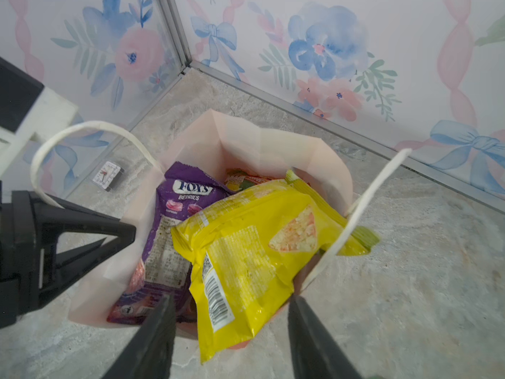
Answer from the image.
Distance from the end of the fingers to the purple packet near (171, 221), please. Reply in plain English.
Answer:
About 6.4 in from the purple packet near (171, 221).
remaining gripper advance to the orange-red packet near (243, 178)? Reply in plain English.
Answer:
About 8.6 in.
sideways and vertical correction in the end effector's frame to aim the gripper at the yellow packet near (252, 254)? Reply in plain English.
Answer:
Shift 0.7 in right and 1.6 in down.
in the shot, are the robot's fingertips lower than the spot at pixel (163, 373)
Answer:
No.
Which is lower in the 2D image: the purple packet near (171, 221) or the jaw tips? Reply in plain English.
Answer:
In the 2D image, the jaw tips appear lower than the purple packet near (171, 221).
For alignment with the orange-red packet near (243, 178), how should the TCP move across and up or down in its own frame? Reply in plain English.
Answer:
Shift 0.7 in right and 2.5 in down.
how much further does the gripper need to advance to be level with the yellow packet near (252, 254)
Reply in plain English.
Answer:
I'd say 2.7 in.
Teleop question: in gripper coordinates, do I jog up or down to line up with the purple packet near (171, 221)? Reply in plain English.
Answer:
Move down.
